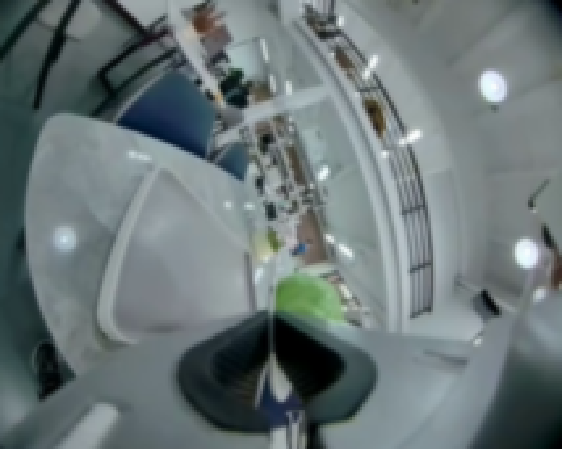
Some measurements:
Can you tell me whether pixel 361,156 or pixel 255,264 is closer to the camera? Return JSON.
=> {"value": "pixel 255,264"}
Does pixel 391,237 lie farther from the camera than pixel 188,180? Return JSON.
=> {"value": true}
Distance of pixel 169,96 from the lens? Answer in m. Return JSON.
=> {"value_m": 0.3}
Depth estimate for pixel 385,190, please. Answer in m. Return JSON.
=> {"value_m": 2.6}
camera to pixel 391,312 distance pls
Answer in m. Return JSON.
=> {"value_m": 2.9}
